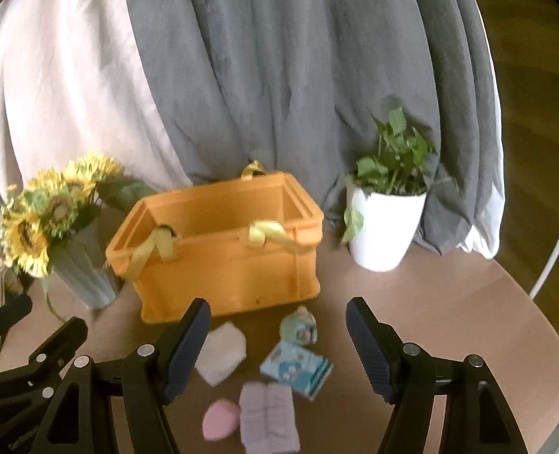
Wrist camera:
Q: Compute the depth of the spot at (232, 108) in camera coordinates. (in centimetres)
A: 37.2
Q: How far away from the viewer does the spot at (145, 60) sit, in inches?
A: 12.9
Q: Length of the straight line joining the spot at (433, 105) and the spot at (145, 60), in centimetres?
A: 53.8
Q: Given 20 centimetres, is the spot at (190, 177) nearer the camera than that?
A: No.
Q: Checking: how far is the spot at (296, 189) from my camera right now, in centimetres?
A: 37.8
